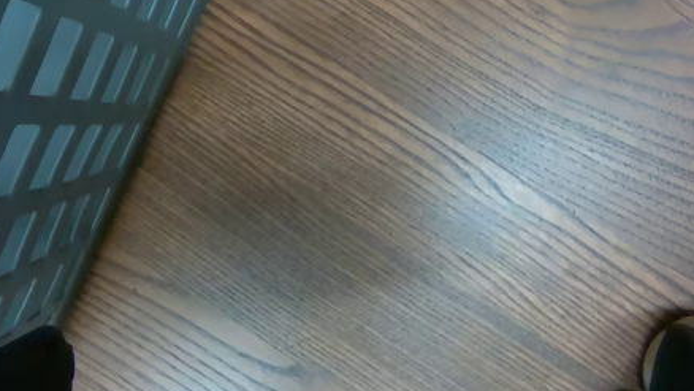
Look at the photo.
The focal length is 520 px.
Input: Work out how far the surface at x=398, y=187 is from the camera's viewpoint. I need it in centimeters. Roughly is fine.
Output: Roughly 30 cm
Input: Report the depth value at the surface at x=688, y=168. I need it in centimeters. Roughly is fine.
Output: Roughly 28 cm
Input: Depth estimate for the surface at x=425, y=119, please. I need it in centimeters. Roughly is fine.
Output: Roughly 29 cm
Input: what depth is the surface at x=195, y=231 at
I need it in centimeters. Roughly is fine.
Output: Roughly 31 cm
Input: depth of the surface at x=522, y=5
I need it in centimeters. Roughly is fine.
Output: Roughly 28 cm
Input: Find the distance between the surface at x=419, y=269 and the camera. I need it in centimeters. Roughly is fine.
Output: Roughly 30 cm
Input: dist the surface at x=195, y=231 to the surface at x=598, y=92? I need it in centimeters. Roughly is fine.
Output: Roughly 24 cm
